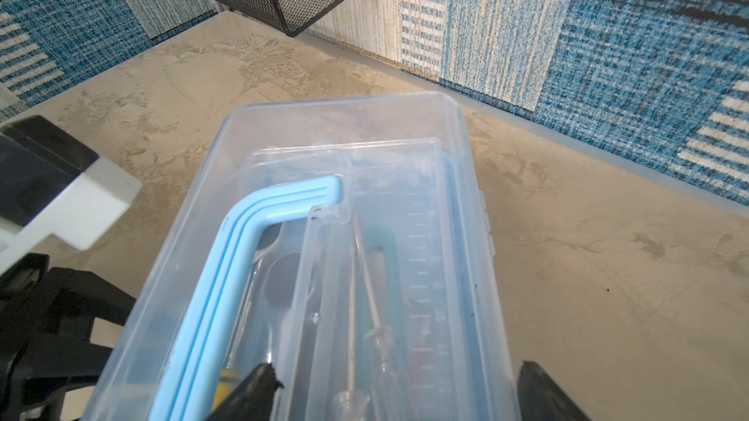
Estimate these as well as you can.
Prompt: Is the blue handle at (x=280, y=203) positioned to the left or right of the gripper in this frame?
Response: Left

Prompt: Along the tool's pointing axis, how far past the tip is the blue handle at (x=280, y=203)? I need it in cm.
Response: Approx. 7.7 centimeters

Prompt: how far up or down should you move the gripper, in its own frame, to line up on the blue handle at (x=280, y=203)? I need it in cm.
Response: Up 2.1 centimeters

